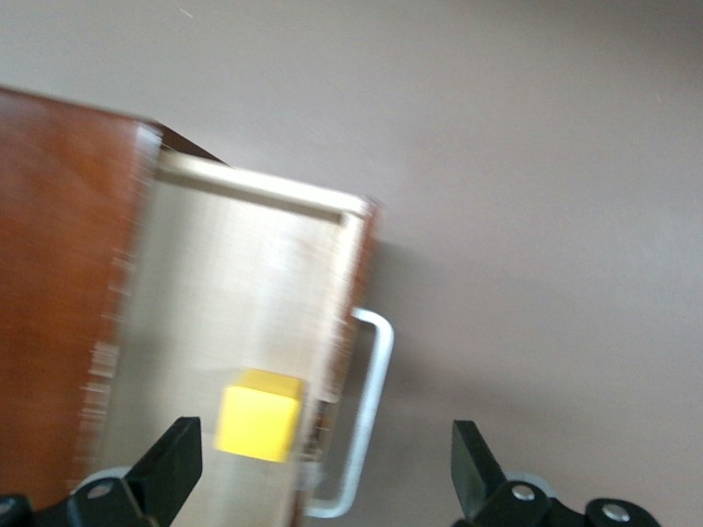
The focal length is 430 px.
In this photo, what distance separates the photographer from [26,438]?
0.866ft

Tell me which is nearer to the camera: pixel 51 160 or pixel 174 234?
pixel 51 160

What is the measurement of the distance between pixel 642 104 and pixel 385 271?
0.33 m

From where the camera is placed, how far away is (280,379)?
340 millimetres

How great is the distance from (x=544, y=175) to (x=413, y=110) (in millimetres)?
158

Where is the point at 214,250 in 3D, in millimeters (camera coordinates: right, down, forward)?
(-111, -14, 338)

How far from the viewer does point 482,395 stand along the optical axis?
1.548ft

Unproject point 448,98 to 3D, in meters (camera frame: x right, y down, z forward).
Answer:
(0.101, -0.183, 0.456)

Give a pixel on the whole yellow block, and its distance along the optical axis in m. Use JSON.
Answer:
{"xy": [260, 414], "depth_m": 0.305}

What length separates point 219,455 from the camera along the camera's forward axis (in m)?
0.36

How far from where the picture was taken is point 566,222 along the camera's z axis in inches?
18.15

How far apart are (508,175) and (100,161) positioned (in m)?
0.38

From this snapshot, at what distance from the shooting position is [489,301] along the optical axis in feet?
1.53

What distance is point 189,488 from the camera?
0.456 feet

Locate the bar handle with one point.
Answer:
[367,412]

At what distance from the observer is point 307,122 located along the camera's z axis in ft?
1.51

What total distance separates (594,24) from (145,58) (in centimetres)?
48.4

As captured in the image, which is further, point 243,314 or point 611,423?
point 611,423

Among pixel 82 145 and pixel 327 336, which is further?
pixel 327 336
